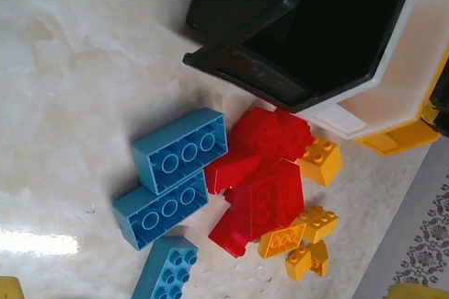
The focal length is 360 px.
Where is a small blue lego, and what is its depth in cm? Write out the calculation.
Position in the image: (182, 148)
Edges: (138, 172), (225, 127)
Span in pixels = √((225 − 138)² + (172 − 127)²) = 98 px
Actual span ≈ 6.7 cm
Depth = focal length × actual span / span in pixels = 360 × 6.7 / 98 = 24.6 cm
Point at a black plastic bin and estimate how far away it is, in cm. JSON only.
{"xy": [294, 19], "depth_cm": 28.0}
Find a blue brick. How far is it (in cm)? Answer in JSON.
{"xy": [172, 258], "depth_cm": 26.8}
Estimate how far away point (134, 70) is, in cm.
21.4
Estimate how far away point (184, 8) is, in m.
0.221
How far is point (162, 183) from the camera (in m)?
0.233
